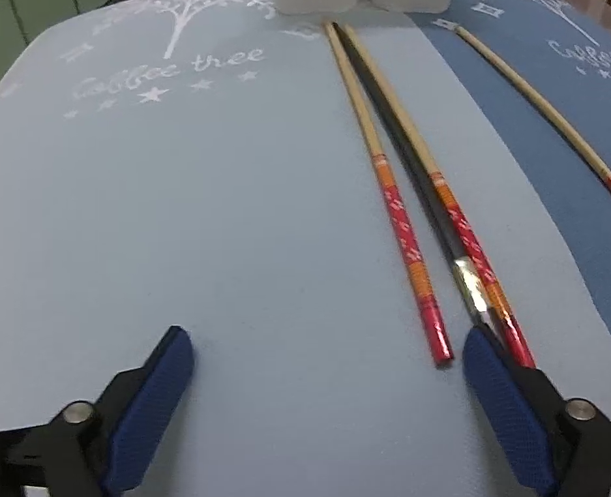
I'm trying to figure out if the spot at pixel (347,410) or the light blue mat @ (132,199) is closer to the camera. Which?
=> the spot at pixel (347,410)
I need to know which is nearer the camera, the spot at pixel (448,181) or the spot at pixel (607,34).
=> the spot at pixel (448,181)
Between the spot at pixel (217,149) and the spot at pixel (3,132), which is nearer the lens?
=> the spot at pixel (217,149)
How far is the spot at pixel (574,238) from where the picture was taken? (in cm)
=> 13.6cm
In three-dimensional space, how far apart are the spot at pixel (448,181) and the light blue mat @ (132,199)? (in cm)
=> 13.4cm
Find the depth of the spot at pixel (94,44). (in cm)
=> 26.4cm
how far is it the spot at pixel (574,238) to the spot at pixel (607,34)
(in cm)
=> 29.1cm
